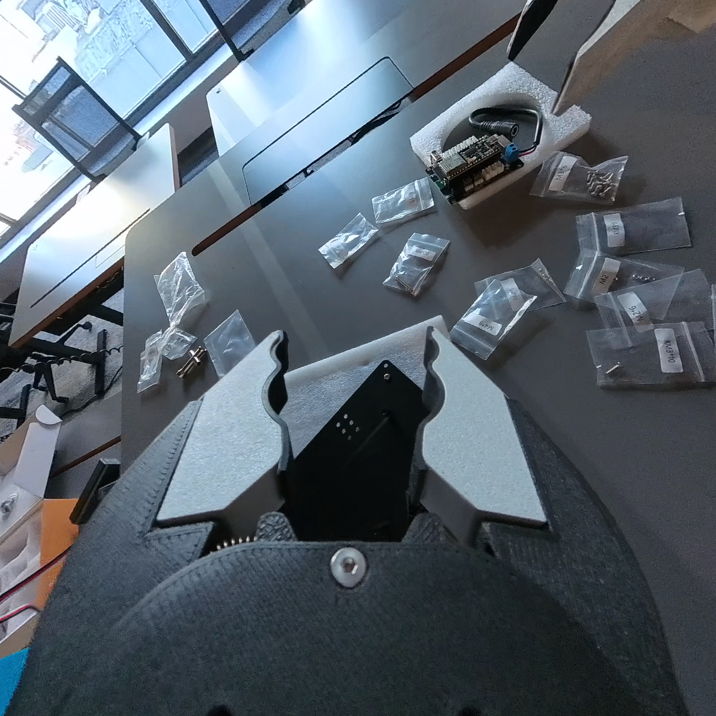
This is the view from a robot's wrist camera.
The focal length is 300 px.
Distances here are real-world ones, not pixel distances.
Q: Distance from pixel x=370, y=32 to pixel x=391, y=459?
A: 1490 mm.
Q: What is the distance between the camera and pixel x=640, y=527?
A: 179 mm.
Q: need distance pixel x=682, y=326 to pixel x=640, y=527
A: 131 mm.
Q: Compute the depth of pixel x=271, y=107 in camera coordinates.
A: 1212 mm.
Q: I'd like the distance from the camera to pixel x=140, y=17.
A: 2216 mm.
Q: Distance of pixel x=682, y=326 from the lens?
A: 197 mm.
